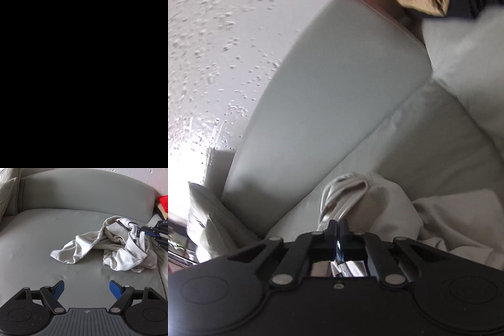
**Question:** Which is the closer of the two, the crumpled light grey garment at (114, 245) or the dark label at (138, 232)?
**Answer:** the dark label

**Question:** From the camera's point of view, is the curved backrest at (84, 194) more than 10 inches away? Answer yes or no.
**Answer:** yes

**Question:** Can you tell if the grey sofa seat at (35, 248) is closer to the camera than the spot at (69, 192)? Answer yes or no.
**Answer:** yes

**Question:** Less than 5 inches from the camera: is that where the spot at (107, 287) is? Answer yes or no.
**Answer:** no

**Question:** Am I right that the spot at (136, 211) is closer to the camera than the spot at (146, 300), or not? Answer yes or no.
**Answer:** no

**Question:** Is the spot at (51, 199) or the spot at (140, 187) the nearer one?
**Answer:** the spot at (140, 187)

